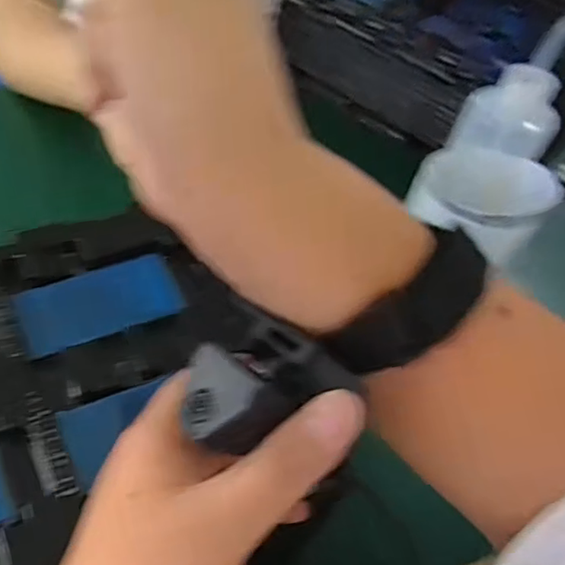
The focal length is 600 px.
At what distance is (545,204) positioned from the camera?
19.05 inches

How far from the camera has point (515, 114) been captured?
0.527 m

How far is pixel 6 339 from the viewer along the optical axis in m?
0.307

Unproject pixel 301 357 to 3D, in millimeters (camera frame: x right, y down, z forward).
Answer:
(4, 27, 200)

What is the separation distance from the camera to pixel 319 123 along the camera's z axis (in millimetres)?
741

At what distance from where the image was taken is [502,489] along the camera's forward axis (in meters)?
0.254

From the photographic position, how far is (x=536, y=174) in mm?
494

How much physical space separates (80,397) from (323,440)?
0.524ft

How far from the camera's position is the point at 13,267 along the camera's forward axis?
337 mm

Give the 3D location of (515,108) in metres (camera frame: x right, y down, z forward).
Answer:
(0.162, -0.118, 0.525)

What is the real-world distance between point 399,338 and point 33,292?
0.723ft

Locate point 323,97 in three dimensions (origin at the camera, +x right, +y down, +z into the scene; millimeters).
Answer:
(32, -190, 731)

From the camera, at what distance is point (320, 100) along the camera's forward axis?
2.400 feet

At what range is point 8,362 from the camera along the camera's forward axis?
0.297m
